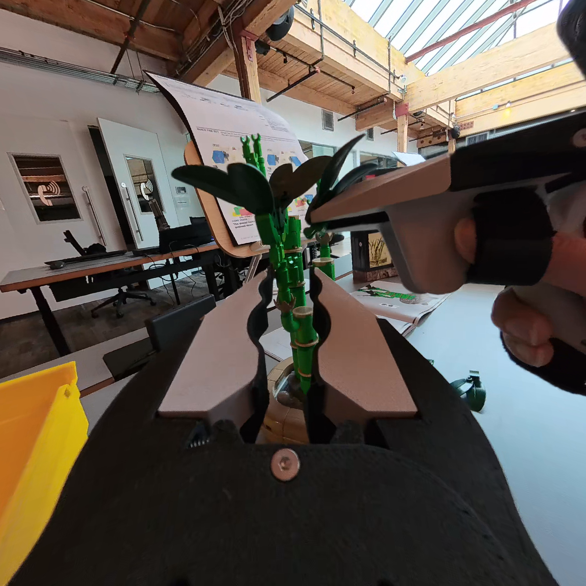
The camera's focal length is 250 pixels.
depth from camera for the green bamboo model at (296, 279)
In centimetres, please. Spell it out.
Fifteen centimetres
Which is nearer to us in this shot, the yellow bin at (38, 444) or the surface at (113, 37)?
The yellow bin at (38, 444)
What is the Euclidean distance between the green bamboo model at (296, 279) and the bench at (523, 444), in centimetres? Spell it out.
Twenty-two centimetres
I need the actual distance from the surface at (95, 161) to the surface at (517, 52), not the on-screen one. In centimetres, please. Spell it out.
Seven hundred twenty-four centimetres
